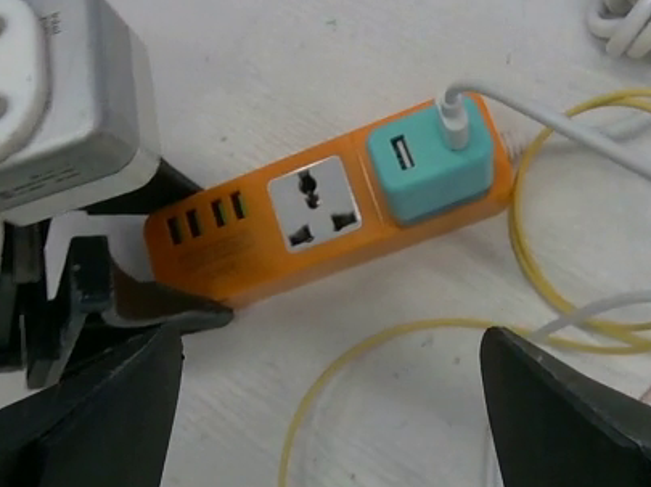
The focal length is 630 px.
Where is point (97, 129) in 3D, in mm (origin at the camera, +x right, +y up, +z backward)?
(-45, 22, -125)

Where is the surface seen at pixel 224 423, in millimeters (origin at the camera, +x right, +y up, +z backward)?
(-47, -84, -293)

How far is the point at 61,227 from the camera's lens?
32.8 centimetres

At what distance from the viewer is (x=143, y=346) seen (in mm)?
128

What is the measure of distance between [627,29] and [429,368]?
16.1 centimetres

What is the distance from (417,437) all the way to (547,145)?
0.463 feet

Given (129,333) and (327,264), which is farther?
(327,264)

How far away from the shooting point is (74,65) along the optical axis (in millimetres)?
127

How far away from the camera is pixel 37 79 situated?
4.91 inches

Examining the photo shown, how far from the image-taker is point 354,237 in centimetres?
26.1

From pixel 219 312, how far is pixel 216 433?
64 mm

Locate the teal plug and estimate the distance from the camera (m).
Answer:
(428, 164), 0.214 m

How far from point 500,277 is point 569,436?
18.7cm

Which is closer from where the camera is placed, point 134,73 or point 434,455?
point 134,73

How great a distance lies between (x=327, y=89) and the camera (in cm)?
30.8

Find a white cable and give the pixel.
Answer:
(457, 116)

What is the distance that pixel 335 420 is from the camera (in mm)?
281

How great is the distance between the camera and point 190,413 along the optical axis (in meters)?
0.30
